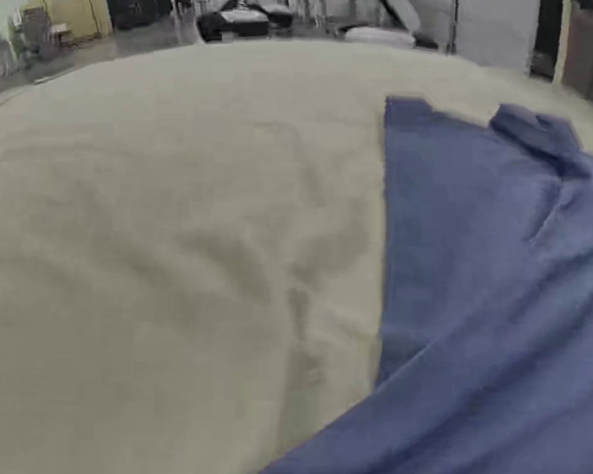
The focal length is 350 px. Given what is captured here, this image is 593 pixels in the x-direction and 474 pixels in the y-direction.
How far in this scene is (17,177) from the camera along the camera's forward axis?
0.271 meters

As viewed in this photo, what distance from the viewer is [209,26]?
3115 millimetres

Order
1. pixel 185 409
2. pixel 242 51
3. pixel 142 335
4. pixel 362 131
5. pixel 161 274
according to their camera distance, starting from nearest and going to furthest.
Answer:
pixel 185 409 < pixel 142 335 < pixel 161 274 < pixel 362 131 < pixel 242 51

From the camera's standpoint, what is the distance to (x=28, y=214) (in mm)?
216

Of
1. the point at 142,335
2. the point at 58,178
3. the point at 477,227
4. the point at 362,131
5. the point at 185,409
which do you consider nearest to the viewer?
the point at 185,409

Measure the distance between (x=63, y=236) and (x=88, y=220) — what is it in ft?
0.068

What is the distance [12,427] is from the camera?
0.095 meters

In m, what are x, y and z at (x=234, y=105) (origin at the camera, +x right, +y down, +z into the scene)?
(-0.061, -0.148, 0.381)

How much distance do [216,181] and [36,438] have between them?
0.195 metres

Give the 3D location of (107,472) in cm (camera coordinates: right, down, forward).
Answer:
(-6.3, 8.2, 9.1)

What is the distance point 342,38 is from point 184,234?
8.627 ft

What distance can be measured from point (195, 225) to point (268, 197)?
5.2 centimetres

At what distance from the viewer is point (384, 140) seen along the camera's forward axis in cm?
31.1

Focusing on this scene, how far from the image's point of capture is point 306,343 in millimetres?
143

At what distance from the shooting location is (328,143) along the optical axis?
30.0cm

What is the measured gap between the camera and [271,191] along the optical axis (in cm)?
23.3

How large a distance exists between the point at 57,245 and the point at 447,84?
2.064 feet

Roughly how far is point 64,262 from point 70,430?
0.108 meters

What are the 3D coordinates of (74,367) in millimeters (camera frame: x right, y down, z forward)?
(-94, 54, 122)

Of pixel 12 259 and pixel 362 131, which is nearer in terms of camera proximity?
pixel 12 259

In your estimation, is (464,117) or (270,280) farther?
(464,117)

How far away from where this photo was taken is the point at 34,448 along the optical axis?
91 mm

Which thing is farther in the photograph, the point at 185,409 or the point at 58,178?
the point at 58,178
